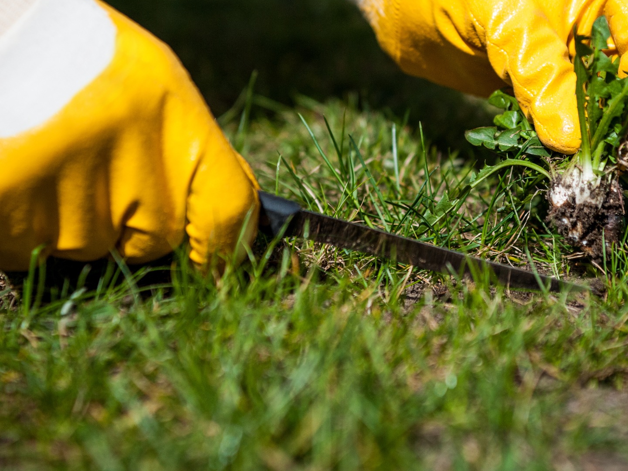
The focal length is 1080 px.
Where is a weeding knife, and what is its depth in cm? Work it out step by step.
Location: (392, 244)
Endpoints: (261, 211), (585, 289)
Size in pixels = √((585 - 261)² + (289 - 211)²) = 333 px
True size ≈ 14.8 cm
Distance from the camera = focal length × true size / size in pixels = 1080 × 14.8 / 333 = 48.0 cm
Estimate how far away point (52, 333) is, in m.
0.450
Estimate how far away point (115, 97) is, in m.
0.437
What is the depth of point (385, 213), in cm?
52.6
